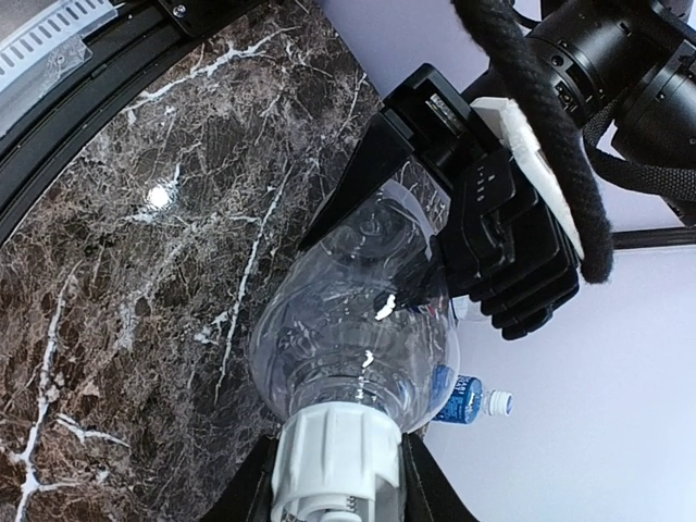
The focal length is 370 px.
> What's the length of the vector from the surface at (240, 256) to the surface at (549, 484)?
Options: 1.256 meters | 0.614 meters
0.614 meters
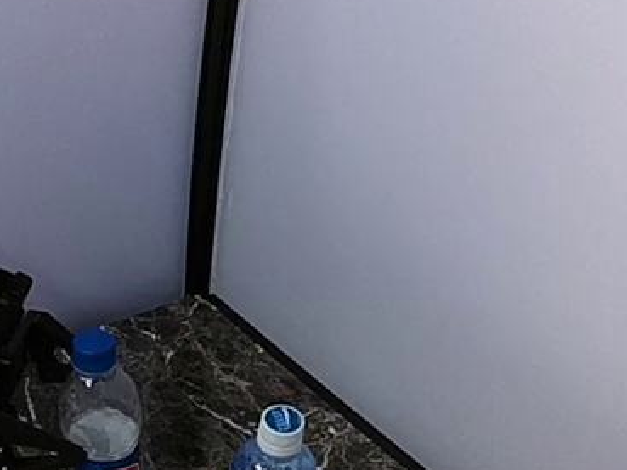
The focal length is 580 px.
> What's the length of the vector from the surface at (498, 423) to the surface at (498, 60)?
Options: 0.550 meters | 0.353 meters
0.353 meters
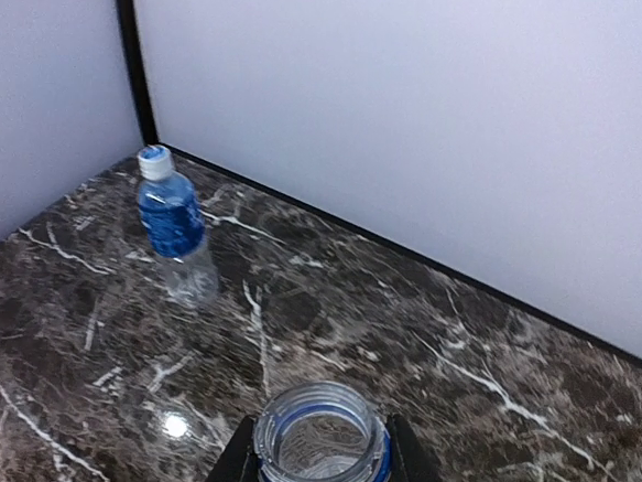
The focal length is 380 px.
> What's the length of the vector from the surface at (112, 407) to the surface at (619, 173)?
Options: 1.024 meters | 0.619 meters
0.619 meters
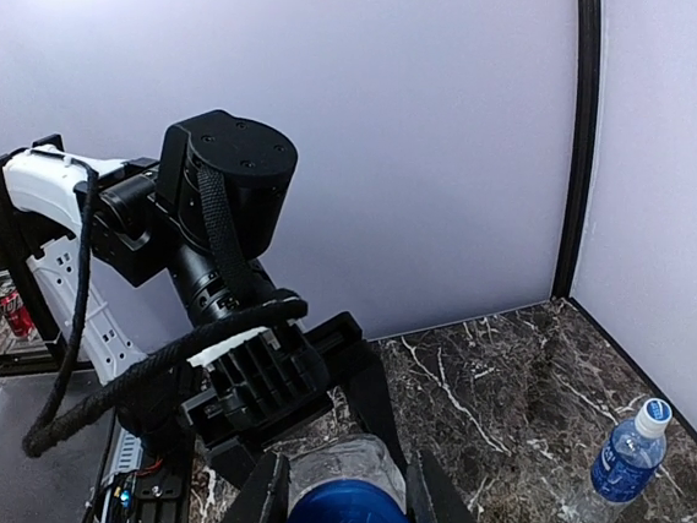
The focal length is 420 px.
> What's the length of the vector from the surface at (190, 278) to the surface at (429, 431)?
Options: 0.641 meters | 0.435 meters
0.435 meters
